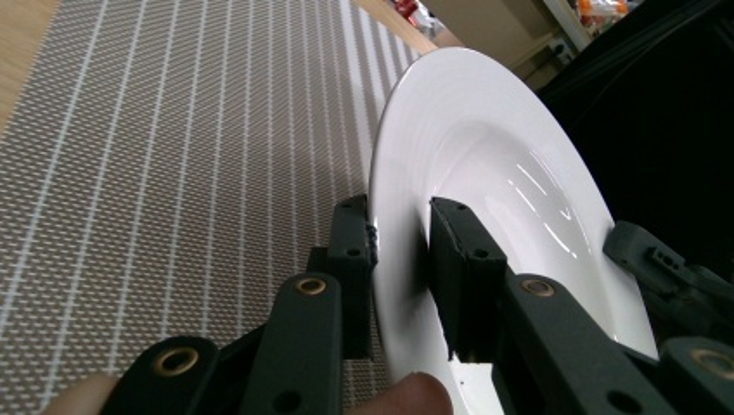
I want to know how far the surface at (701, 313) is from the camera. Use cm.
20.9
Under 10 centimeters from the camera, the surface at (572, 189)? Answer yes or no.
No
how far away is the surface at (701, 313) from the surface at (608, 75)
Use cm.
138.8
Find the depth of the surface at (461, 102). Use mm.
164
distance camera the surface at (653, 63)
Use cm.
123.2
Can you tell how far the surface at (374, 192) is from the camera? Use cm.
9.4
